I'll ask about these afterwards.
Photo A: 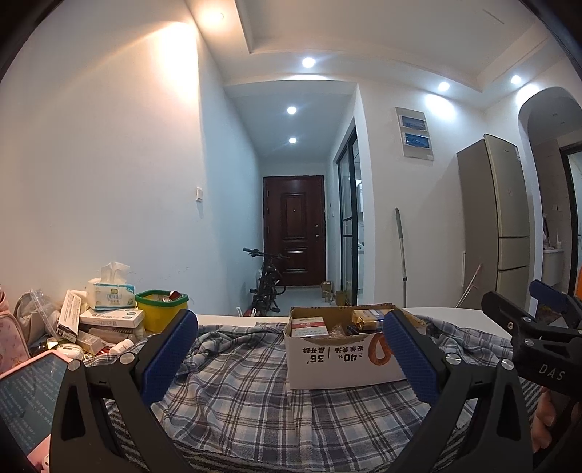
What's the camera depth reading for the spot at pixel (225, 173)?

2.0 m

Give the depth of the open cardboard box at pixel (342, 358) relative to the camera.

0.3 m

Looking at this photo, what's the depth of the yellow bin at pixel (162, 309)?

0.4 m

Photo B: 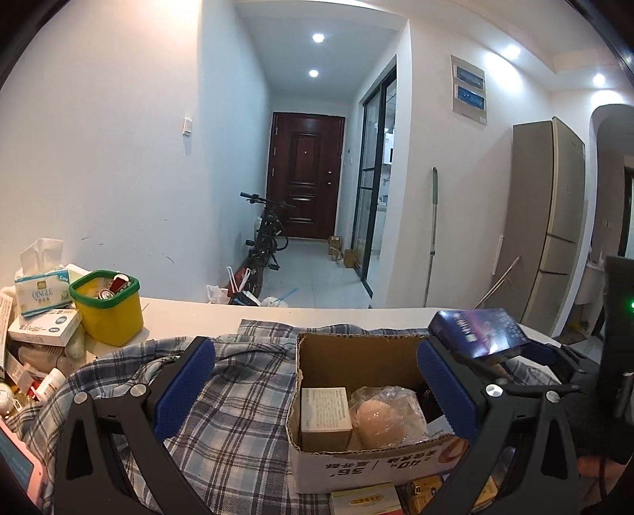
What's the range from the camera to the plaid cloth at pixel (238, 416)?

0.2 m

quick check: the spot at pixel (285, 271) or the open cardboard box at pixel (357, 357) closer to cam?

the open cardboard box at pixel (357, 357)

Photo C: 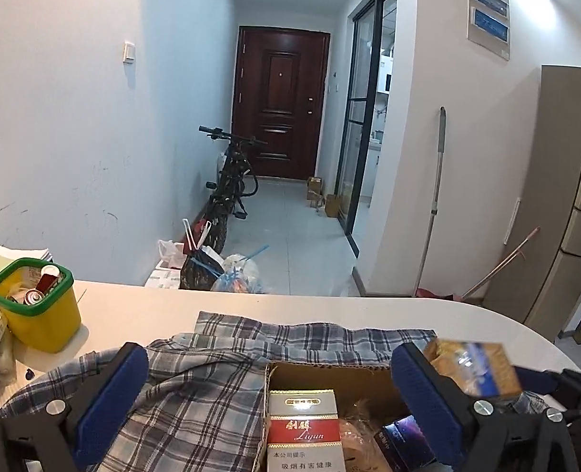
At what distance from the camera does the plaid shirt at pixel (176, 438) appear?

0.2 m

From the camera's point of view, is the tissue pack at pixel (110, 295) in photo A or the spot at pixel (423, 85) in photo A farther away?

the spot at pixel (423, 85) in photo A

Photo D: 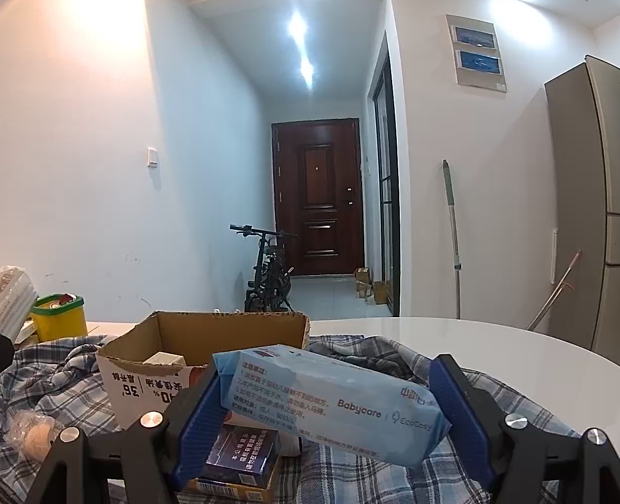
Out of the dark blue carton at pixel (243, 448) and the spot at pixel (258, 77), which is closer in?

the dark blue carton at pixel (243, 448)

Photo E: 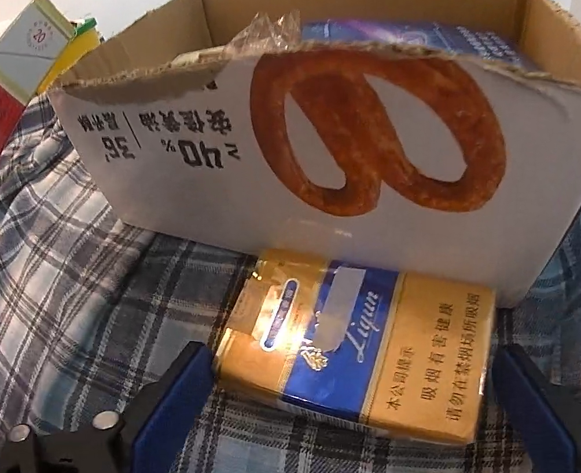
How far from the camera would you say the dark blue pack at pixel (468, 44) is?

0.1 m

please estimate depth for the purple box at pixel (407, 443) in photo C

0.2 m

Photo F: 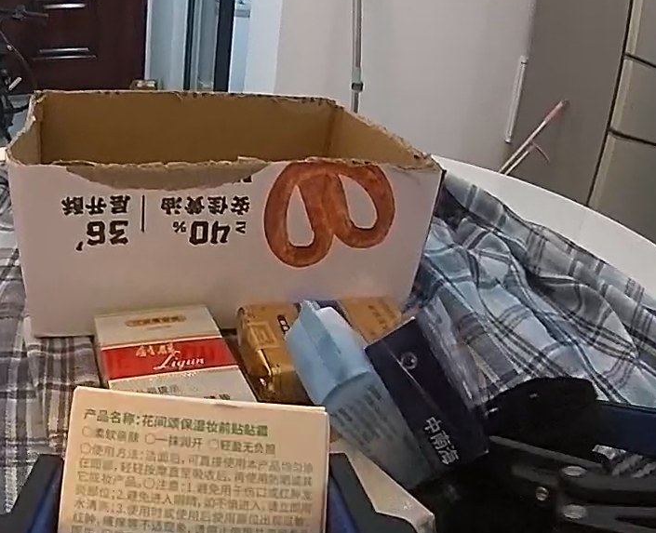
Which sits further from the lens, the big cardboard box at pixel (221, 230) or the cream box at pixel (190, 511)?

the big cardboard box

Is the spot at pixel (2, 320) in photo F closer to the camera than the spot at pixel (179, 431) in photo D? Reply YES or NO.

NO

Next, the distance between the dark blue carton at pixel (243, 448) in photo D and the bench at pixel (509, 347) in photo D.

0.4 m

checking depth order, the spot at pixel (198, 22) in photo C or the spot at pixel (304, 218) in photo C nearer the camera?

the spot at pixel (198, 22) in photo C

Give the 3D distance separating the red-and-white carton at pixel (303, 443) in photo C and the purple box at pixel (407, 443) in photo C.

0.1 m

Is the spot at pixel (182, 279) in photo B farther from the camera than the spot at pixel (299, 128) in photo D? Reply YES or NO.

NO

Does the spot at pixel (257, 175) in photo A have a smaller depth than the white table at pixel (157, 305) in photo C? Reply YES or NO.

NO

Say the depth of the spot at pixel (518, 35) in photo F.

1.9 m

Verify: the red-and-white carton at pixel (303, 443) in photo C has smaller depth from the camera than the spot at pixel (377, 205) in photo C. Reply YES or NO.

YES

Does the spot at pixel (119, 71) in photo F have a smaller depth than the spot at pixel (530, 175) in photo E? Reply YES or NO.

NO

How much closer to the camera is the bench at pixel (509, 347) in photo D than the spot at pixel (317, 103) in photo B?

3.0 m

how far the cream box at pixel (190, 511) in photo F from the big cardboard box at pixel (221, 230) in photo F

0.2 m

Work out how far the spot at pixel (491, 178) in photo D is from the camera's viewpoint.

1.4 m

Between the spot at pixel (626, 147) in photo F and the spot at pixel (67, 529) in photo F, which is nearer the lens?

the spot at pixel (67, 529) in photo F

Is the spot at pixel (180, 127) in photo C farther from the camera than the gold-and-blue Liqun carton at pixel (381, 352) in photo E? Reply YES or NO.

YES

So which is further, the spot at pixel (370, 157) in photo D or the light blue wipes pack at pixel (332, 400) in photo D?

the spot at pixel (370, 157) in photo D

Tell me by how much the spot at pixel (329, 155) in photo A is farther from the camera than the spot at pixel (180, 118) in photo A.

2.6 m

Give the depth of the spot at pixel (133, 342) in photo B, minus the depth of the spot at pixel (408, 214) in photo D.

-1.3 m

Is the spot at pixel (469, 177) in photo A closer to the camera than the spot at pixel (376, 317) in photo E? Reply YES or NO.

NO

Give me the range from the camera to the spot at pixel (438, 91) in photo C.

1.2 m

